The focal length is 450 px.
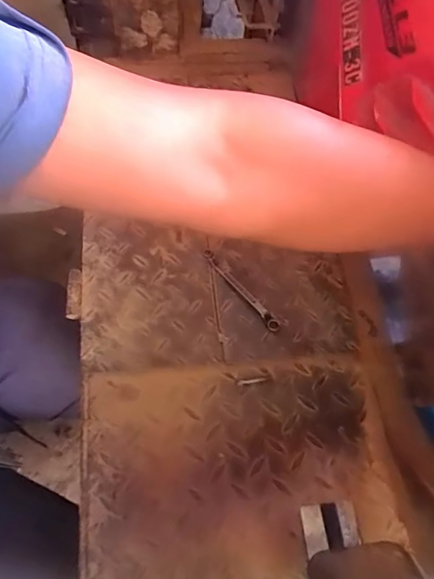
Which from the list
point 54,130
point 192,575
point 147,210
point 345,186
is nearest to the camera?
point 54,130

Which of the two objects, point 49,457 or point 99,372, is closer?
point 99,372

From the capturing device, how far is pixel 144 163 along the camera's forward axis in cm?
24.6

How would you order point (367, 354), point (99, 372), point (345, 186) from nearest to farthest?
point (345, 186), point (99, 372), point (367, 354)

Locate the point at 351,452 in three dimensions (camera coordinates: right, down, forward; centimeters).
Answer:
(15.7, 19.0, 52.5)

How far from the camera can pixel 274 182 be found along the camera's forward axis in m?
0.280

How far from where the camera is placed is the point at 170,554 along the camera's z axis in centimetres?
46.0

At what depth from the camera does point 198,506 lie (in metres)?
0.481

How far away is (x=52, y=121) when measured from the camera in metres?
0.227

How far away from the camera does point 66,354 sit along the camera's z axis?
61.1 centimetres

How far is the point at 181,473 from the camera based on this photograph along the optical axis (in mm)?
493

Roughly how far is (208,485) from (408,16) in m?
0.537

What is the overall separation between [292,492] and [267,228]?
33.6cm

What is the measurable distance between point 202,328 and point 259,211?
0.296 m

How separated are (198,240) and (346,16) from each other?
331mm

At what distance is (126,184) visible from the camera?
24.9 centimetres

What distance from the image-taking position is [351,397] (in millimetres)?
554

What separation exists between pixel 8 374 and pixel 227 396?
0.297 m

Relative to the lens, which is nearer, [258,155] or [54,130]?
[54,130]

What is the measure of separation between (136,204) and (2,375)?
0.446m

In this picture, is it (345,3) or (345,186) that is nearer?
(345,186)

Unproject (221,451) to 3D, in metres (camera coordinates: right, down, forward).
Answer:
(0.005, 0.183, 0.508)

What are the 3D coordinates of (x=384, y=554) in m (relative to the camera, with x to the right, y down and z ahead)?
(0.152, 0.241, 0.410)
